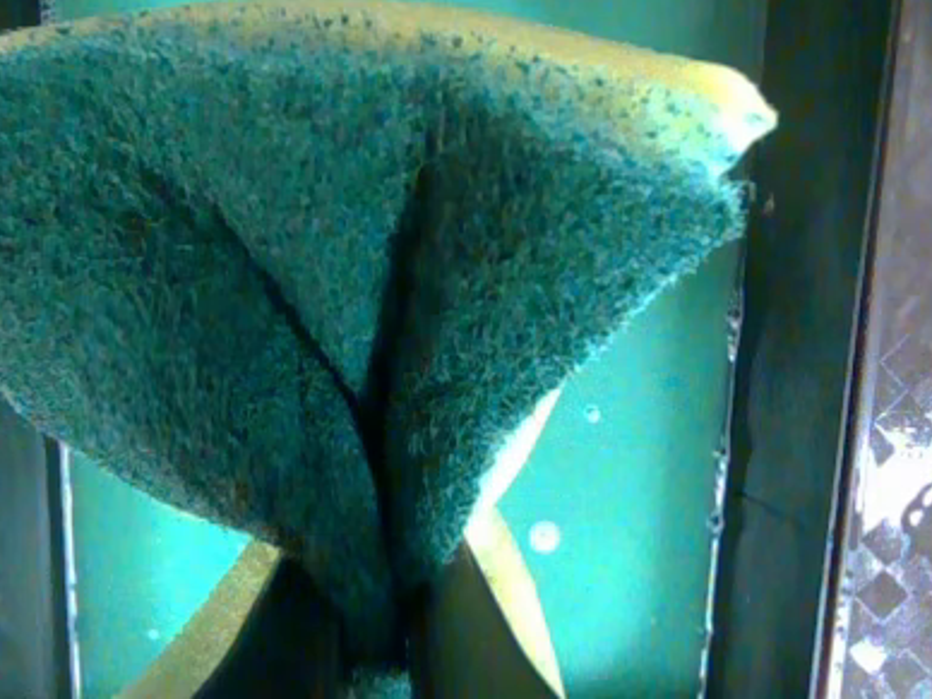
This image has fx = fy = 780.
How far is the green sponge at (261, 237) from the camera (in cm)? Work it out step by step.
Physical size ~ 5.2 cm
Opposite edges: (86, 453), (447, 10)
Size in pixels = sqrt((447 - 86)**2 + (453 - 10)**2) = 571 px
Depth = focal length * physical size / size in pixels = 780 * 5.2 / 571 = 7.1 cm
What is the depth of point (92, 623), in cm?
20.2
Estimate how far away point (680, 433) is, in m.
0.208
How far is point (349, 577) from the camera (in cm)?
7.0
